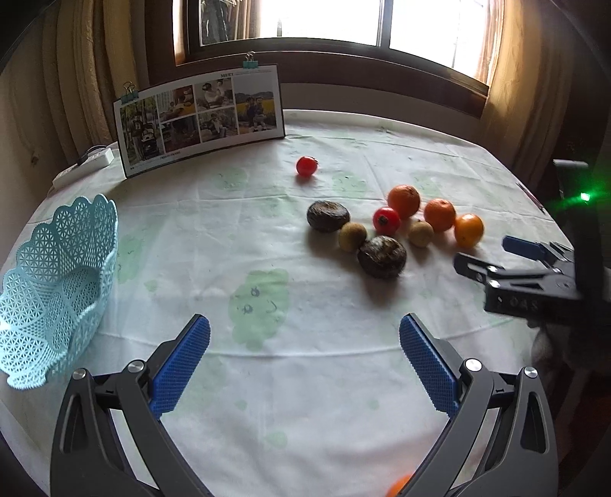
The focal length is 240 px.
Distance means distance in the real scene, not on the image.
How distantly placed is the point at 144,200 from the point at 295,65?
0.639 metres

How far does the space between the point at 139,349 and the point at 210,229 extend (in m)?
0.134

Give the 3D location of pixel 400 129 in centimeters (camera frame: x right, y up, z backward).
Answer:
(22.2, 27.6, -45.3)

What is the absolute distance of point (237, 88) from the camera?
0.313 metres

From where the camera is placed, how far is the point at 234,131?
350 mm

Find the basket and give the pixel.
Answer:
[57,291]

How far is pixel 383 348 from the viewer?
0.494ft

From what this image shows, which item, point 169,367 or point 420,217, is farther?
point 420,217

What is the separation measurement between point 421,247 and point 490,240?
0.414ft

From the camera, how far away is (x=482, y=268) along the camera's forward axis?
14.4cm

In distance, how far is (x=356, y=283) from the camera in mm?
188

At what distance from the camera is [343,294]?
0.181 metres

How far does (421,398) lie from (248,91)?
0.455 m

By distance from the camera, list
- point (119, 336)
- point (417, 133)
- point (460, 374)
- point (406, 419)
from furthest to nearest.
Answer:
1. point (417, 133)
2. point (119, 336)
3. point (406, 419)
4. point (460, 374)

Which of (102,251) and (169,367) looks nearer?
(169,367)

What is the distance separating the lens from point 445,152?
412mm

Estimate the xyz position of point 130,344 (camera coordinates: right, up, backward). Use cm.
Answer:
(-13.6, -7.4, -13.6)

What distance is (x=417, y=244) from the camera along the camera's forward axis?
0.212m
